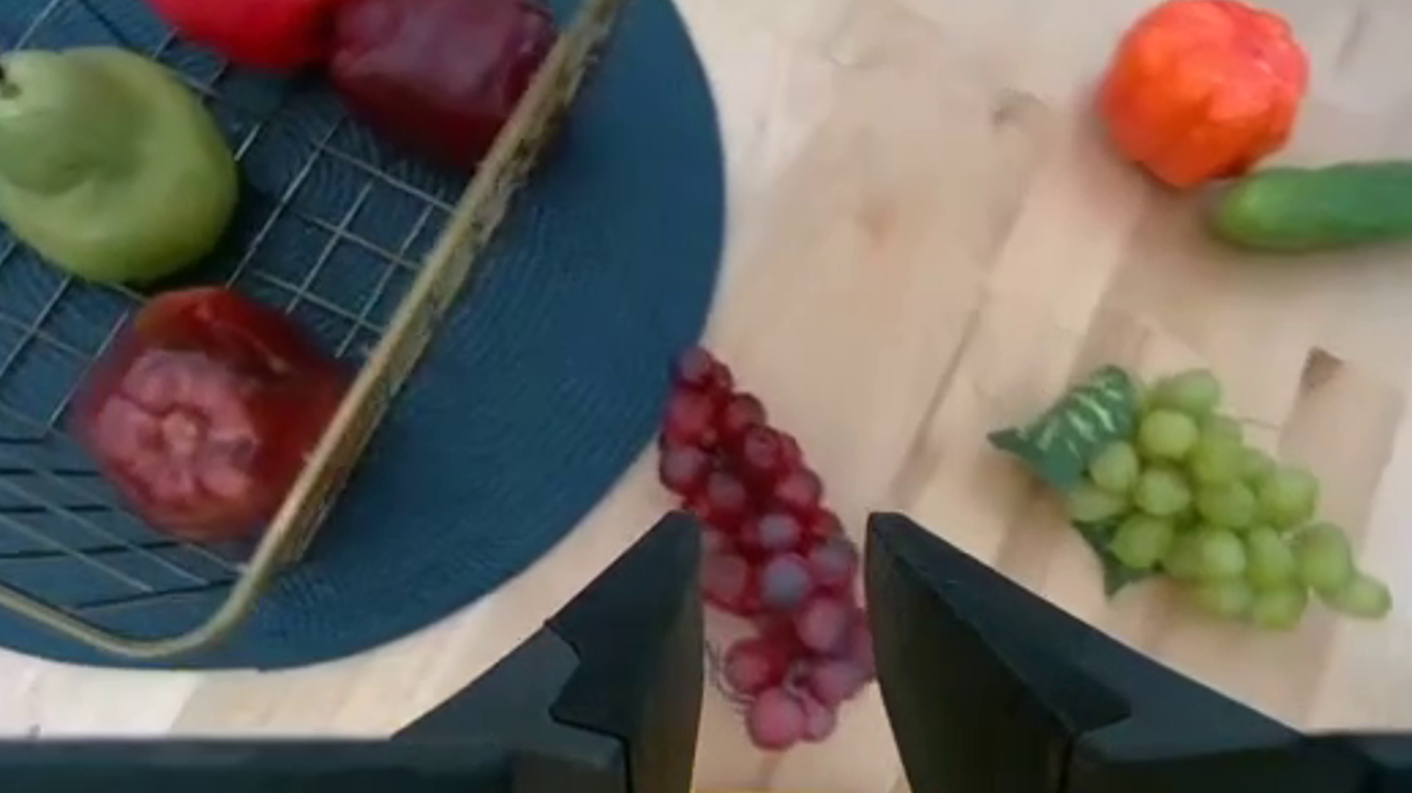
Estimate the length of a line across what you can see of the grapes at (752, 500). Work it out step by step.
Actual size ≈ 13.6 cm
Endpoints: (707, 353), (826, 736)
Size in pixels = √((826 − 707)² + (736 − 353)²) = 401 px
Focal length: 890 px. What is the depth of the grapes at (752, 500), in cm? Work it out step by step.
Distance = focal length × actual size / size in pixels = 890 × 13.6 / 401 = 30.2 cm
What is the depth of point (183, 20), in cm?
30.7
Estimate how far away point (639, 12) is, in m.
0.38
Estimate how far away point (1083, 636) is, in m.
0.07
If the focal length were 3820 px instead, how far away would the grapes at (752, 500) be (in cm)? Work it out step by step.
Distance = focal length × actual size / size in pixels = 3820 × 13.6 / 401 = 129.6 cm
